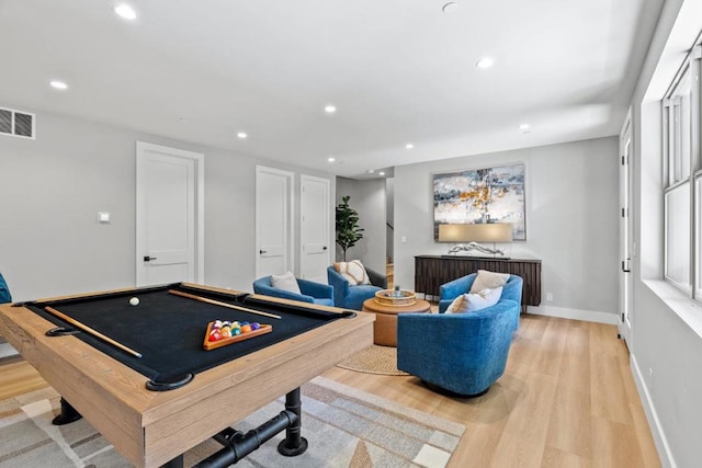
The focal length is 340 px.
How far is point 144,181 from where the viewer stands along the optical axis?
4.22 m

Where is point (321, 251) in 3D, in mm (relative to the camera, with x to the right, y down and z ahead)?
(-581, 351, 6770)

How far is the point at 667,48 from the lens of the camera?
70.5 inches

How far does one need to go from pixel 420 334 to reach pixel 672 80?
91.5 inches

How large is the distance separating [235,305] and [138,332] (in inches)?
24.4

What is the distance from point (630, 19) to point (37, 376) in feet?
16.6

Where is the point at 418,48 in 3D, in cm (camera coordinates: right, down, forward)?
(45, -123, 225)

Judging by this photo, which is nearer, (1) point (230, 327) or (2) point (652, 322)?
(1) point (230, 327)

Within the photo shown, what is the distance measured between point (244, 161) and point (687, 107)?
4979mm

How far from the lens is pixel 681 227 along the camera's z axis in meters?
2.12

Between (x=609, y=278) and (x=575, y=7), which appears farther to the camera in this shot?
(x=609, y=278)

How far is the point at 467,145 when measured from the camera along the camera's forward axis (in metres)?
4.79

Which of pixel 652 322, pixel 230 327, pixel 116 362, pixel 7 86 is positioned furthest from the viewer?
pixel 7 86

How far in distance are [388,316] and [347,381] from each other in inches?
34.3

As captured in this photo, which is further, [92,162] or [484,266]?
[484,266]

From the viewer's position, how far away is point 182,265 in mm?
4621

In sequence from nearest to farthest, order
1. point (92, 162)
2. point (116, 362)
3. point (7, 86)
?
point (116, 362) < point (7, 86) < point (92, 162)

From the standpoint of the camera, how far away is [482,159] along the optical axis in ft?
17.7

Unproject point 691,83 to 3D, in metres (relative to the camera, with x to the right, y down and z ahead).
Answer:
(1.86, -0.82, 1.85)

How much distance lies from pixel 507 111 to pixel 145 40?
3151 millimetres

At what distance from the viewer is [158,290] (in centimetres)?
280

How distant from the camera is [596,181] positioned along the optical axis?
14.9 feet

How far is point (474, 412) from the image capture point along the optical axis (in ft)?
7.57
